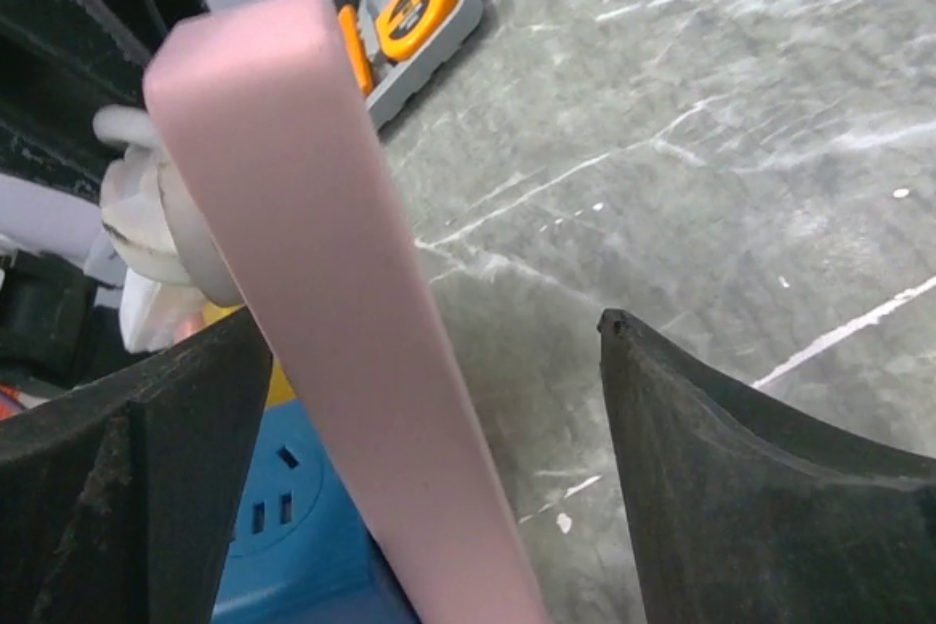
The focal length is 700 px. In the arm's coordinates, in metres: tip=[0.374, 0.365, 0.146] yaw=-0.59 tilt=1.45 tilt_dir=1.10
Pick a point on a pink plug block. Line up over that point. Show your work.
Pink plug block: at (255, 103)
Spot straight below the gripper: (432, 323)
Offset right in the picture ≈ 0.030 m, ignoring height (the point only appears left of the landing spot because of the viewpoint)
Offset up in the picture ≈ 0.003 m
Picture right, in the arm's axes = (cos(yaw), sin(yaw)) = (cos(-0.59), sin(-0.59)) = (0.831, -0.556)
Picture up, in the arm's axes = (-sin(yaw), cos(yaw)) = (0.556, 0.831)
Move = offset right × picture right + offset up × picture up = 0.030 × (0.831, -0.556) + 0.003 × (0.556, 0.831) = (0.027, -0.014) m
New position = tip + move = (0.374, 0.365) + (0.027, -0.014) = (0.401, 0.351) m
Length of the move = √(0.027² + (-0.014)²) = 0.030 m
Already lined up (within 0.02 m)? 0.030 ≥ 0.02, so no
